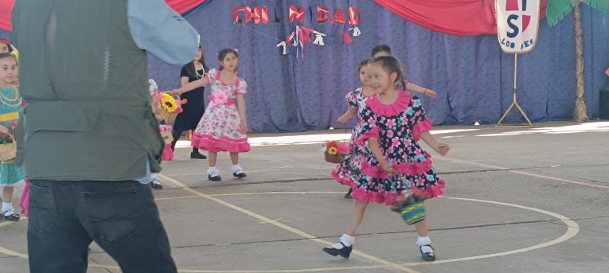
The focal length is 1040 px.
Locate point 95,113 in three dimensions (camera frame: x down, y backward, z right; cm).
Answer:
(-8, -350, -71)

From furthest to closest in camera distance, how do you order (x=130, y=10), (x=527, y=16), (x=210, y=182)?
(x=527, y=16)
(x=210, y=182)
(x=130, y=10)

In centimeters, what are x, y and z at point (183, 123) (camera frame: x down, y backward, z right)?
(-15, -1237, -145)

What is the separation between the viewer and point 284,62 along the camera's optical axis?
17342mm

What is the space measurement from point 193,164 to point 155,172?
28.2 ft

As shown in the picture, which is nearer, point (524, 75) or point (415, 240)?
point (415, 240)

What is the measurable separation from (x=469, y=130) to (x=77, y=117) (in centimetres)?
1439

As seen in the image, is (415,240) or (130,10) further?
(415,240)

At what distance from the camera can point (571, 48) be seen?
19.2 metres

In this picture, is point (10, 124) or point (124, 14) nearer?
point (124, 14)

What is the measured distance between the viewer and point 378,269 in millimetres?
6124

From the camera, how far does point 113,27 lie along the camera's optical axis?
11.6ft

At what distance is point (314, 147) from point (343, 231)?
22.5 feet

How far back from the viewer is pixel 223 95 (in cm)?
1085

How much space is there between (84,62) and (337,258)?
10.7 ft

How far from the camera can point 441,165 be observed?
39.0 feet

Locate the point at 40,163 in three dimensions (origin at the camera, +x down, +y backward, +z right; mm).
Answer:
(93, -3550, -905)

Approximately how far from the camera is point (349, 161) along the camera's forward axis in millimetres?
9041

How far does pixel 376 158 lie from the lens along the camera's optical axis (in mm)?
6671

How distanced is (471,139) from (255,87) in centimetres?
380

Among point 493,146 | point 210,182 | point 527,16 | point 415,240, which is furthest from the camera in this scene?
point 527,16

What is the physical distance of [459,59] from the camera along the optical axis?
18438 mm

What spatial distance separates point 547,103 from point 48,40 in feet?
54.1
